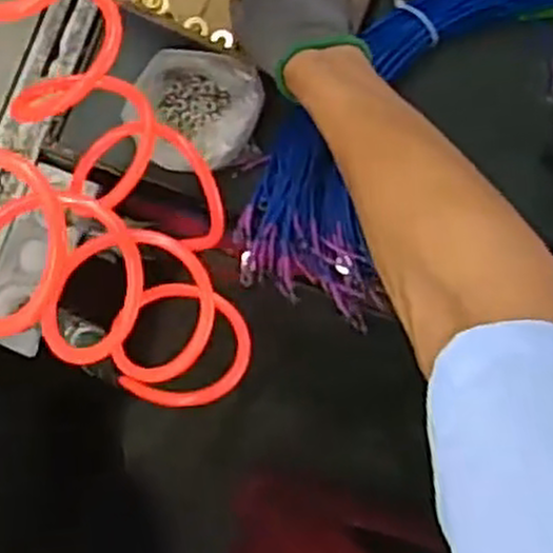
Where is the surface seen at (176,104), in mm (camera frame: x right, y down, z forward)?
(-84, -144, 683)

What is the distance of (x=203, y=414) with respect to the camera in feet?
5.006

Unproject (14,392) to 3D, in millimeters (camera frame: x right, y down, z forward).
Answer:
(-398, 175, 1253)

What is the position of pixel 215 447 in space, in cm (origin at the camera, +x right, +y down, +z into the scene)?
(-11.3, 29.7, 152.4)

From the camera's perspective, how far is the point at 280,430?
1.471m

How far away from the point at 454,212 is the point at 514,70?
1.267 ft

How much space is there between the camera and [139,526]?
4.021 feet

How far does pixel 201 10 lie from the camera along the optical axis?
67.9 centimetres

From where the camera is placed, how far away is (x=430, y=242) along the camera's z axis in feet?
1.351

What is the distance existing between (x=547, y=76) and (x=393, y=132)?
1.123 feet

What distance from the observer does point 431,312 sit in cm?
41.3

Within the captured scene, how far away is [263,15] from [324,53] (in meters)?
0.066

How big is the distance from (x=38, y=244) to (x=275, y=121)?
0.223 meters

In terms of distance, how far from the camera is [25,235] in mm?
667

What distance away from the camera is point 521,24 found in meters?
0.734

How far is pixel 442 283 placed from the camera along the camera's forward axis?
404mm

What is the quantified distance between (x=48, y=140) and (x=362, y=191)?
30.5cm

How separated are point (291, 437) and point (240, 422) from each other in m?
0.095
